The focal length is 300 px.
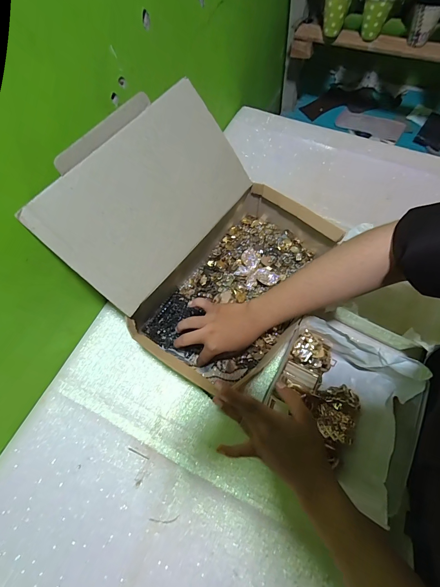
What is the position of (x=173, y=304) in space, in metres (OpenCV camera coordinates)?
(-0.085, 0.020, 0.541)

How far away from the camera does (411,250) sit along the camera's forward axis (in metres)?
0.282

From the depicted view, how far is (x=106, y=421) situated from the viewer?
1.603ft

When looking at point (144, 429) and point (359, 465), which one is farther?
point (144, 429)

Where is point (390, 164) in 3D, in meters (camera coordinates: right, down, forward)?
(0.362, -0.272, 0.631)

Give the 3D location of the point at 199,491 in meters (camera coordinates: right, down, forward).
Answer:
(-0.030, 0.292, 0.441)

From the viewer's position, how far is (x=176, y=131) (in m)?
0.441

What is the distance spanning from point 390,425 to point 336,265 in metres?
0.269

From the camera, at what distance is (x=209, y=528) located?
0.423 metres

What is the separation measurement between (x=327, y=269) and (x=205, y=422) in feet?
1.012

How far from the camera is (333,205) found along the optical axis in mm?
636

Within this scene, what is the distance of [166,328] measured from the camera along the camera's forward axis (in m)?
0.503

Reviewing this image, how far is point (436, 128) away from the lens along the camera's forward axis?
80.6cm

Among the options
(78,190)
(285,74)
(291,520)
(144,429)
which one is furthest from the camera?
(285,74)

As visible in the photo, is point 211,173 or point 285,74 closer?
point 211,173

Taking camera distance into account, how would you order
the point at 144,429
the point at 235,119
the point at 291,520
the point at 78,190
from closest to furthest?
the point at 78,190 < the point at 291,520 < the point at 144,429 < the point at 235,119

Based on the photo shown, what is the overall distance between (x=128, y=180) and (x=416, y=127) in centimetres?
88.7

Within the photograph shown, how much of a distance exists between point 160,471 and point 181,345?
196 millimetres

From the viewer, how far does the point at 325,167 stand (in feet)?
2.156

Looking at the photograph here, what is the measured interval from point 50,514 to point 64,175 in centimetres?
48.4

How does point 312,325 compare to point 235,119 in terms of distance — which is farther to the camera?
point 235,119

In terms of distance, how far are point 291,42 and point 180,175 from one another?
544mm

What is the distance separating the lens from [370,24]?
2.017 feet
